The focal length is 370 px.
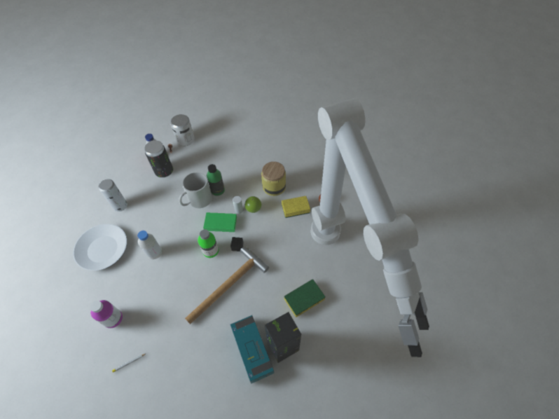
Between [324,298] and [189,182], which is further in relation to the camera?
[189,182]

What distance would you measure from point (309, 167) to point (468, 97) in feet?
2.69

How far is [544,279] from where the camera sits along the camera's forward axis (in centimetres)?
118.8

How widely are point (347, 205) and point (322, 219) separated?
0.23 metres

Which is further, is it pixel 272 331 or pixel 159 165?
pixel 159 165

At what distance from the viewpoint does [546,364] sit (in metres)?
1.05

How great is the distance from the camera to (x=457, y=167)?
1439 mm

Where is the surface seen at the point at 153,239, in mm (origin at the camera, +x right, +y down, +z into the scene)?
(-401, 95, 1184)

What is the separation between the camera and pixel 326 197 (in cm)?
108.0

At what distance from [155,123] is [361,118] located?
3.431 ft

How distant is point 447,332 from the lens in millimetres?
1103

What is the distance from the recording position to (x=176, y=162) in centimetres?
147.0

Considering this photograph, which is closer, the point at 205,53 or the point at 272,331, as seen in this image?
the point at 272,331

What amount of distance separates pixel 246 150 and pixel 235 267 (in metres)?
0.51

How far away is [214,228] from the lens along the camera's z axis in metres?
1.28

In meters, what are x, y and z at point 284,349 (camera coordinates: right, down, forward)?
(0.012, 0.364, 0.963)

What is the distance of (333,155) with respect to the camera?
3.065 feet
